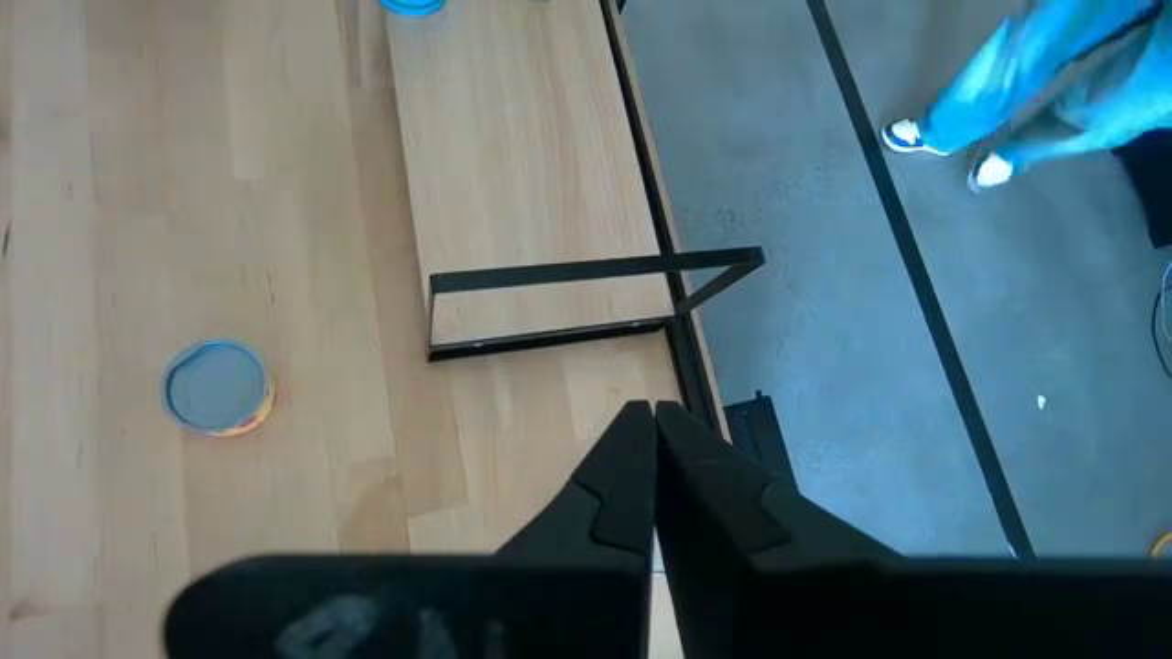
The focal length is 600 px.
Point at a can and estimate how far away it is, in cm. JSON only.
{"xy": [217, 383], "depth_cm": 40.2}
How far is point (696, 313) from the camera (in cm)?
52.7
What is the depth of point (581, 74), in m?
0.533
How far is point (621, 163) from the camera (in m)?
0.518
